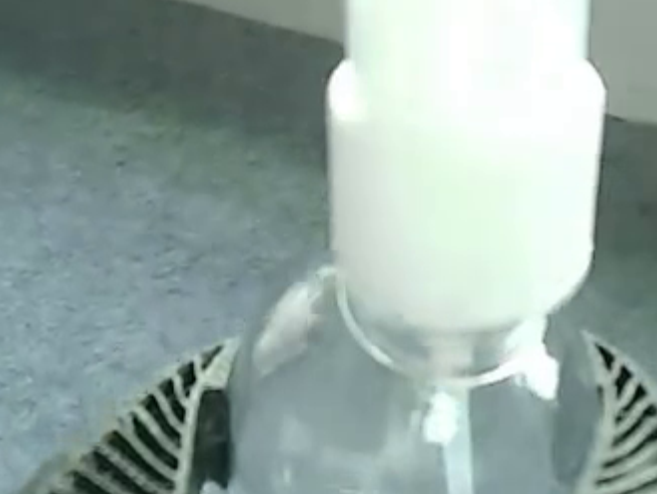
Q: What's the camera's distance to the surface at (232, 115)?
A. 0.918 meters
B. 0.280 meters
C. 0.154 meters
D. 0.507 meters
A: D
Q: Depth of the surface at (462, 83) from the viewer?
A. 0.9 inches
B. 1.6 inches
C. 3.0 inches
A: C
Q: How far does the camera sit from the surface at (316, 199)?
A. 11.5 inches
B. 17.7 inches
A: B
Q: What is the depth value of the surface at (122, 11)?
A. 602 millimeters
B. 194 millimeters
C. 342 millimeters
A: A
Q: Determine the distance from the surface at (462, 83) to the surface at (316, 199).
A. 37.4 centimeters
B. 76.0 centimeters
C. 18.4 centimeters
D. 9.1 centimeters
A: A
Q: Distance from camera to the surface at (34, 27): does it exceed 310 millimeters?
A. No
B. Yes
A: B
